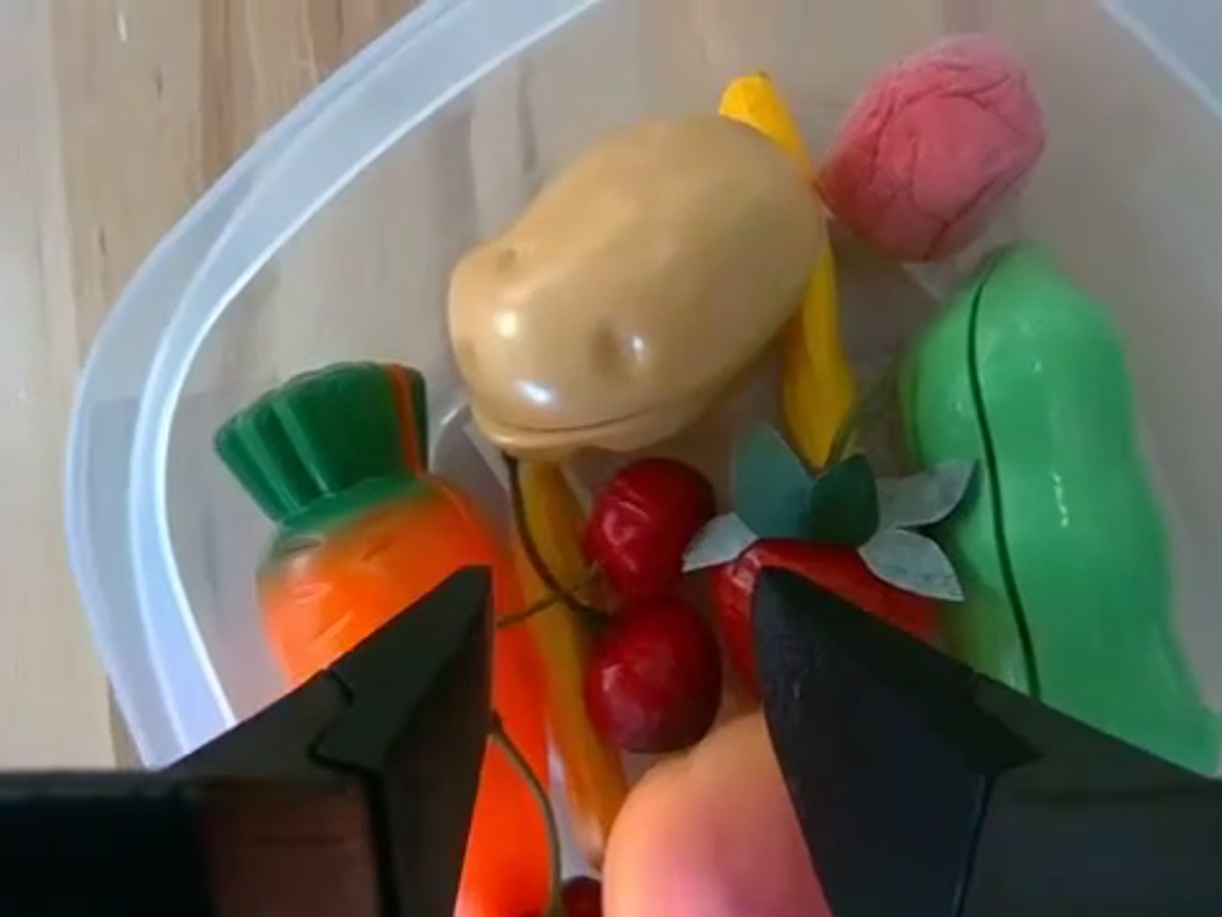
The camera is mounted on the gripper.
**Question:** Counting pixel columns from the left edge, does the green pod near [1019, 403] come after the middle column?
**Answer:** Yes

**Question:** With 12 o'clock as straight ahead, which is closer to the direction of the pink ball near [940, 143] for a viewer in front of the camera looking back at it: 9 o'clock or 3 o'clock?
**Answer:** 9 o'clock

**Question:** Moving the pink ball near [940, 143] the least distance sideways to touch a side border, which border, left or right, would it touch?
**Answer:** Right

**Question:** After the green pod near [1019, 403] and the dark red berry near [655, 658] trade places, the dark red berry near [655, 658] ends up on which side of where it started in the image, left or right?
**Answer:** Right

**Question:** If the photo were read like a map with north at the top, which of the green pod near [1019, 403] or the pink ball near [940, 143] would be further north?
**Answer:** The pink ball

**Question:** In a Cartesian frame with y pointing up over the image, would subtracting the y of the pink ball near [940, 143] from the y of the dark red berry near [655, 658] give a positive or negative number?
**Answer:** Negative

